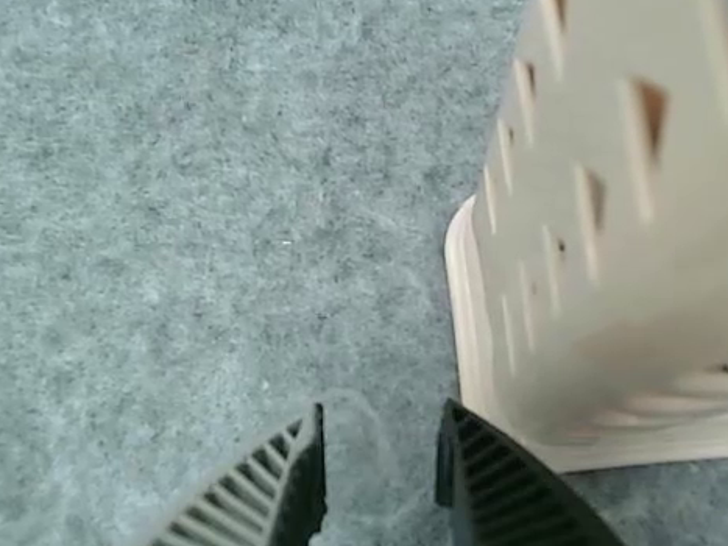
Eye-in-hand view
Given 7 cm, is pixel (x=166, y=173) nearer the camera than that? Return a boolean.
false
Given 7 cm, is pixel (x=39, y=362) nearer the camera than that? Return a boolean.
false
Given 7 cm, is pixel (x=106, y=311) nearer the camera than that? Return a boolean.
false
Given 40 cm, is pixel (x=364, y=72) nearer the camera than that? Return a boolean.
true
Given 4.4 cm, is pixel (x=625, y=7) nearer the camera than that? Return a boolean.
false
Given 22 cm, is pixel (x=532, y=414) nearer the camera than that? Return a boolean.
true
